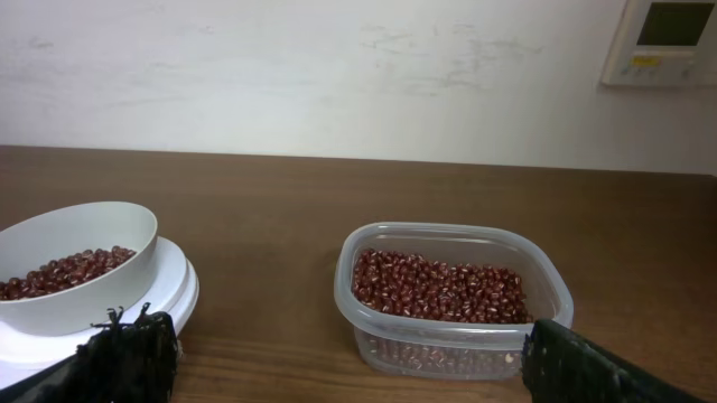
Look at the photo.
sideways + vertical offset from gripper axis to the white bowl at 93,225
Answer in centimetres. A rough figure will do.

left by 23cm, down by 8cm

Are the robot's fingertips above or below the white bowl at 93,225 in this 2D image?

below

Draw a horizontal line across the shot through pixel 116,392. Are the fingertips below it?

no

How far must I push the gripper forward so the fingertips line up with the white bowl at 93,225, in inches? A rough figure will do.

8in

